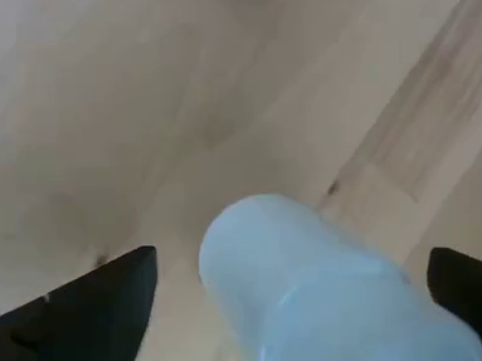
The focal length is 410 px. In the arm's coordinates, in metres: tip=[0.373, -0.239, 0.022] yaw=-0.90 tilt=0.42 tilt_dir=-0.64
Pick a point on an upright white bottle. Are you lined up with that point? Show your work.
Upright white bottle: pixel (339, 308)
Going straight down, the gripper lands at: (279, 263)
Error right in the picture ≈ -0.006 m, ignoring height (the point only appears right of the landing spot because of the viewpoint)
Error up in the picture ≈ 0.006 m, ignoring height (the point only appears below the landing spot because of the viewpoint)
Picture right, in the arm's axes = (cos(yaw), sin(yaw)) = (cos(-0.90), sin(-0.90)) = (0.622, -0.783)
Picture up, in the arm's axes = (-sin(yaw), cos(yaw)) = (0.783, 0.622)
Move = error right × picture right + error up × picture up = -0.006 × (0.622, -0.783) + 0.006 × (0.783, 0.622) = (0.001, 0.008) m
Goal = tip + move = (0.373, -0.239) + (0.001, 0.008) = (0.374, -0.231) m
Length of the move = √(0.001² + 0.008²) = 0.008 m
Lined up (within 0.02 m)? 0.008 < 0.02, so yes
